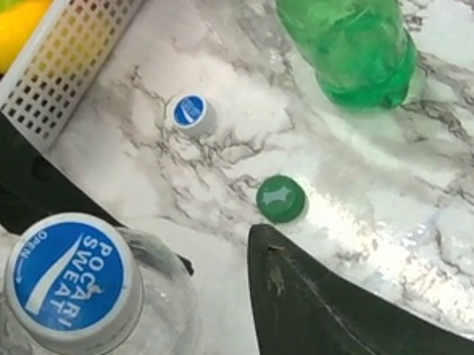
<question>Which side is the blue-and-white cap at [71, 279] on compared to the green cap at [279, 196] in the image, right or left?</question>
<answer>left</answer>
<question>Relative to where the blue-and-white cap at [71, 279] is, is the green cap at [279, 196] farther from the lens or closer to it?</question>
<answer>farther</answer>
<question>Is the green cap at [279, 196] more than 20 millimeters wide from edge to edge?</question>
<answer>Yes</answer>
